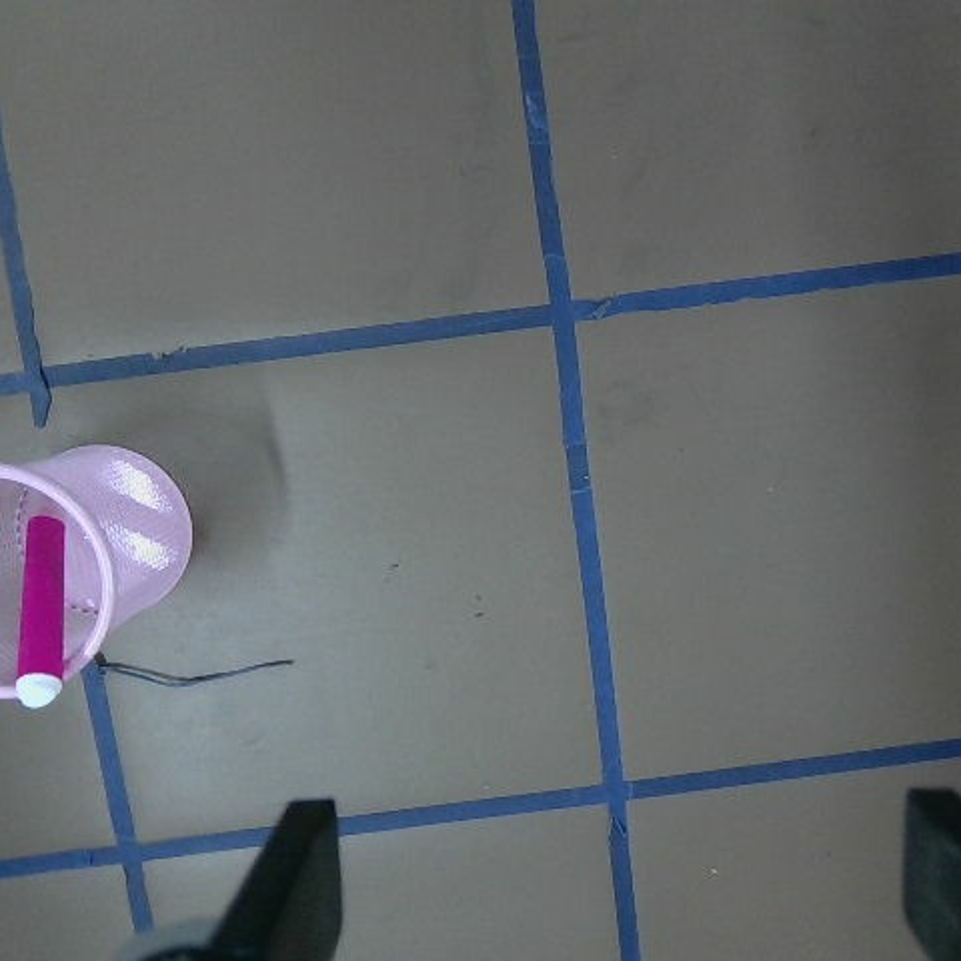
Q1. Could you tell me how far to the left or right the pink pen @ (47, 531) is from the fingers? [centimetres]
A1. Probably 22.7 cm to the left.

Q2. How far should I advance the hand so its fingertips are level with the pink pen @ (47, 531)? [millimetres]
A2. Approx. 241 mm.

